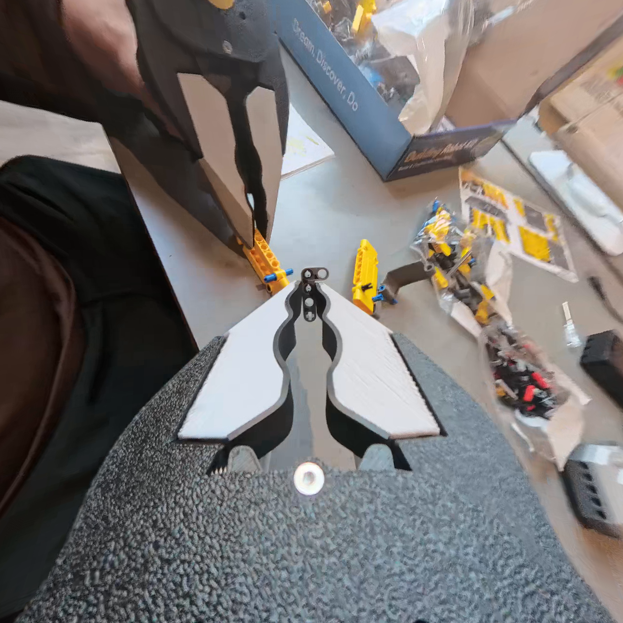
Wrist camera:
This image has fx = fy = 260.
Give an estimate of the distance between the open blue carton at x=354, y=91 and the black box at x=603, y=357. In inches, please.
about 15.5 inches
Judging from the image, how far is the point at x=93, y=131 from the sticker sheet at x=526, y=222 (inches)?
about 56.1 inches
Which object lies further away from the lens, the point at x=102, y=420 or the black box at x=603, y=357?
the black box at x=603, y=357
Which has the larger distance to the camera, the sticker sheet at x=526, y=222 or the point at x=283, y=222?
the sticker sheet at x=526, y=222
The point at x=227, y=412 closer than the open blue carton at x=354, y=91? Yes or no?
yes
